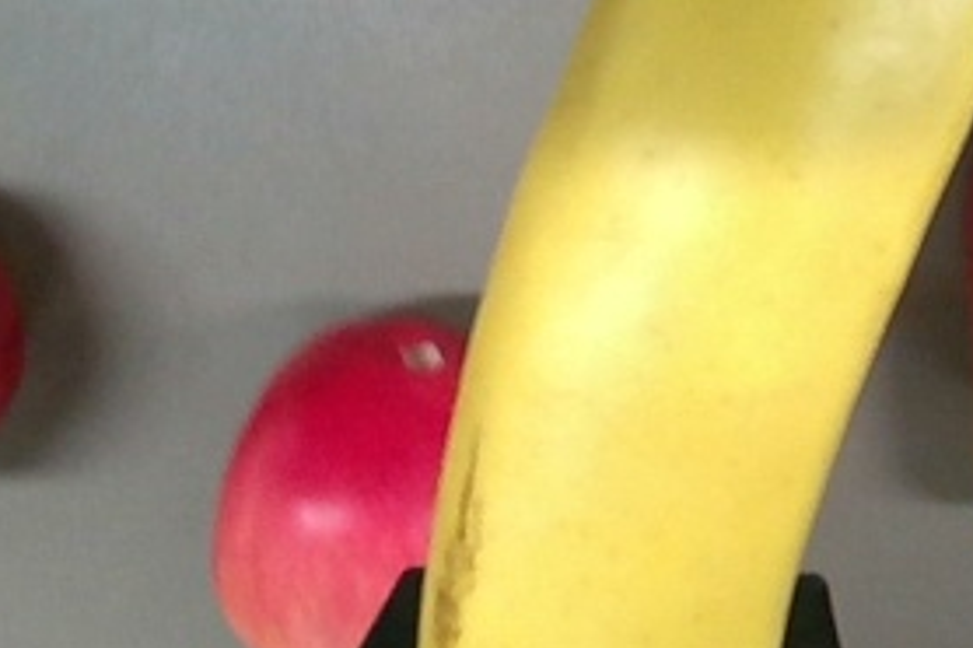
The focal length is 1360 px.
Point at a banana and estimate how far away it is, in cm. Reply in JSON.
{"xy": [803, 15], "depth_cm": 10.7}
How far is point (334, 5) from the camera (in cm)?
30.9
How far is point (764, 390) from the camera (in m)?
0.113
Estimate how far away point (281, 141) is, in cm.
31.5
